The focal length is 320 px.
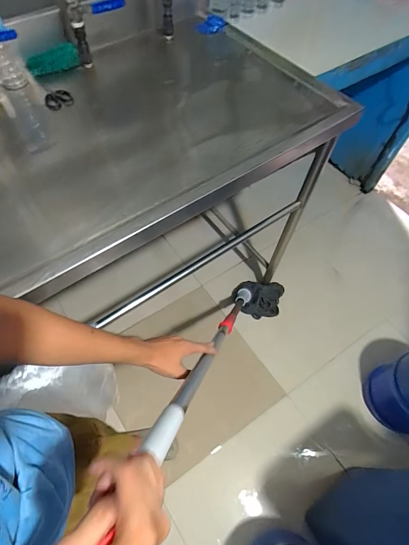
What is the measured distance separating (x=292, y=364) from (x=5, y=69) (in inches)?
52.16

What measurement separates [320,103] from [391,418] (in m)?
1.043

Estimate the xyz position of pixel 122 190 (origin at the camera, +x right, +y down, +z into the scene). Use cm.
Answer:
(-16.5, -16.2, 63.5)

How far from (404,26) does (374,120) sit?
37.6 centimetres

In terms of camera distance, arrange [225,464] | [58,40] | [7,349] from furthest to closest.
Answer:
[225,464] > [58,40] > [7,349]

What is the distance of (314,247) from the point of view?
1.656 meters

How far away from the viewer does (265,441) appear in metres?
1.139

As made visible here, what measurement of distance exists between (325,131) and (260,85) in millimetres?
221

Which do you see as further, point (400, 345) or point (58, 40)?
point (400, 345)

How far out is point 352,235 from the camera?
1632 millimetres

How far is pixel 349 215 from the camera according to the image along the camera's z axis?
1.666 meters

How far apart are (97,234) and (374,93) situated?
1.501m

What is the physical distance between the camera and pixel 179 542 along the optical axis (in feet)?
3.250

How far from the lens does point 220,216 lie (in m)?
1.519

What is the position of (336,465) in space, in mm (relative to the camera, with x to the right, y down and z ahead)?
(481, 707, 1150)

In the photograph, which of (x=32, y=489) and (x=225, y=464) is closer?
(x=32, y=489)

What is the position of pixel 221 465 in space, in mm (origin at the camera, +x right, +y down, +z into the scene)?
(58, 697, 1115)

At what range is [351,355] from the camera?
4.471ft

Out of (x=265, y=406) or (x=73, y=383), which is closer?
(x=73, y=383)

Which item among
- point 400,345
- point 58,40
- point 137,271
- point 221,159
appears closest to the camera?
point 221,159

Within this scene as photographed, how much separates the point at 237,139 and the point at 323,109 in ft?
0.711

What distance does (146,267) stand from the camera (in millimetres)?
1557

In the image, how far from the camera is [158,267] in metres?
1.568
